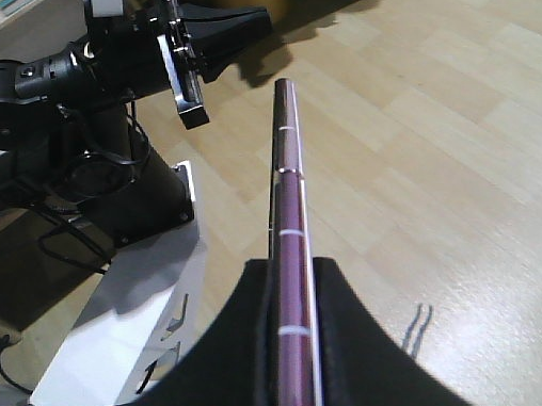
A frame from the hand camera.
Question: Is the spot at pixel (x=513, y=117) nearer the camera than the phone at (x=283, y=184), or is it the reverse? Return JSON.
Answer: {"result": "phone at (x=283, y=184)"}

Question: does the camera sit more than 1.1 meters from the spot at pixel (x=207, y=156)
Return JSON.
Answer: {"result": true}

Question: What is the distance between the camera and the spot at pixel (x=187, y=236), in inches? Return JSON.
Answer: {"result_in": 22.3}

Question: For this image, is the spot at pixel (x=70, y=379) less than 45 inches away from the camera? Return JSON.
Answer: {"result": true}

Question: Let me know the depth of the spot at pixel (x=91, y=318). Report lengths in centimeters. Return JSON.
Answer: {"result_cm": 60.2}

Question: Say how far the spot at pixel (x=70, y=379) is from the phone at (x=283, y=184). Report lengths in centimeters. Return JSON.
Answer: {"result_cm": 51.9}

